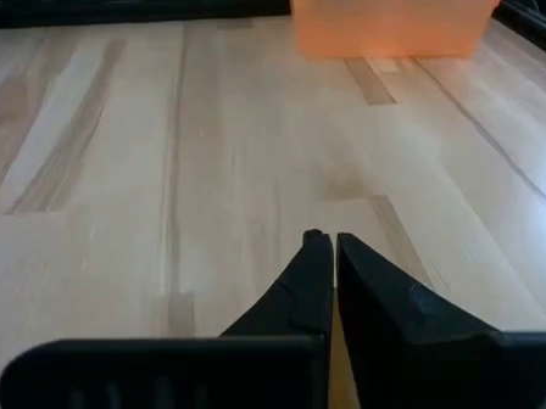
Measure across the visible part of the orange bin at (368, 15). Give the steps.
Physical size ≈ 17.2 cm
Edge pixels: (293, 14), (490, 14)
Apparent size = 490 − 293 = 197 px
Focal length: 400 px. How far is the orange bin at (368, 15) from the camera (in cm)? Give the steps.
Depth = focal length × physical size / apparent size = 400 × 17.2 / 197 = 34.9 cm
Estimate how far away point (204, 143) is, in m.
0.262
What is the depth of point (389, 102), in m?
0.305
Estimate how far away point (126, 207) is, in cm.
21.6
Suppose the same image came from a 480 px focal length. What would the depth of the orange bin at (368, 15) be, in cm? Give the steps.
Depth = focal length × physical size / apparent size = 480 × 17.2 / 197 = 41.9 cm
